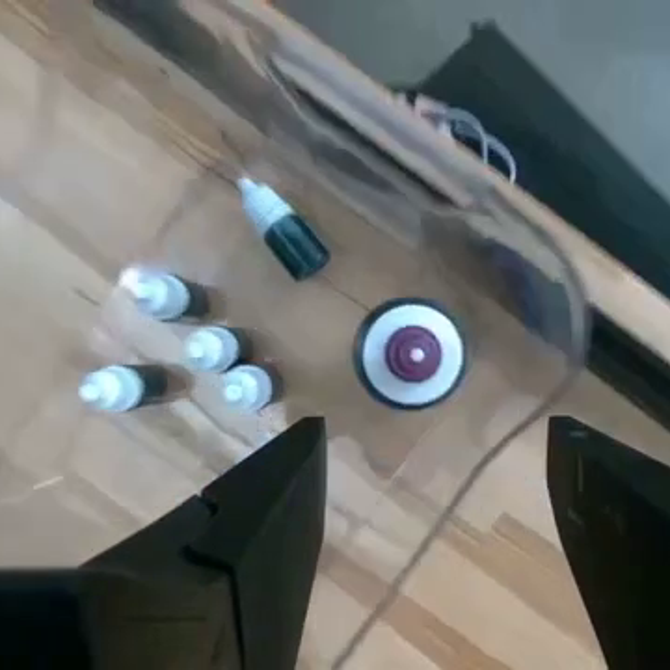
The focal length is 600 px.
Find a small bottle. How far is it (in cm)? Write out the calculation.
Location: (294, 244)
Opposite edges: (243, 178), (315, 270)
Apparent size = sqrt((315 - 243)^2 + (270 - 178)^2) = 117 px
True size ≈ 4.9 cm
Distance = focal length * true size / apparent size = 600 * 4.9 / 117 = 25.1 cm
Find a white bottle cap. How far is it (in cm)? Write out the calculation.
Location: (213, 343)
Opposite edges: (185, 348), (239, 348)
Apparent size = 239 - 185 = 54 px
True size ≈ 2.0 cm
Distance = focal length * true size / apparent size = 600 * 2.0 / 54 = 22.2 cm
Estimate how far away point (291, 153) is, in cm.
26.4
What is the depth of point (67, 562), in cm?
26.3
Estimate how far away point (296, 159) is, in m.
0.264
